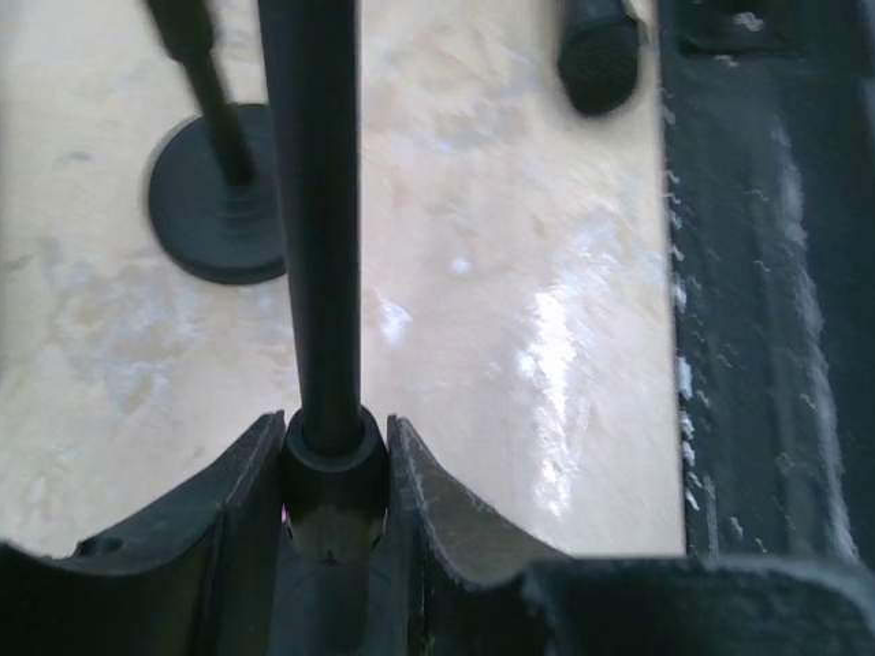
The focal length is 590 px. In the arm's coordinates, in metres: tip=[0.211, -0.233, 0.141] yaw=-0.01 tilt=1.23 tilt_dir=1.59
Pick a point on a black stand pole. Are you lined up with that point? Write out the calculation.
Black stand pole: pixel (312, 204)
Going straight down, the gripper lands at: (335, 429)
Gap right in the image: about 0.007 m, after correcting for the viewing angle (in raw pixels, the point is left of the landing spot)
Gap up in the image: about 0.013 m
Image right, in the arm's axes = (cos(yaw), sin(yaw)) = (cos(-0.01), sin(-0.01)) = (1.000, -0.010)
Image up, in the arm's axes = (-sin(yaw), cos(yaw)) = (0.010, 1.000)
Move = gap right * image right + gap up * image up = 0.007 * (1.000, -0.010) + 0.013 * (0.010, 1.000) = (0.007, 0.013) m
New position = tip + move = (0.211, -0.233) + (0.007, 0.013) = (0.218, -0.220) m
Length of the move = sqrt(0.007^2 + 0.013^2) = 0.015 m
Lined up (within 0.02 m)? 0.015 < 0.02, so yes
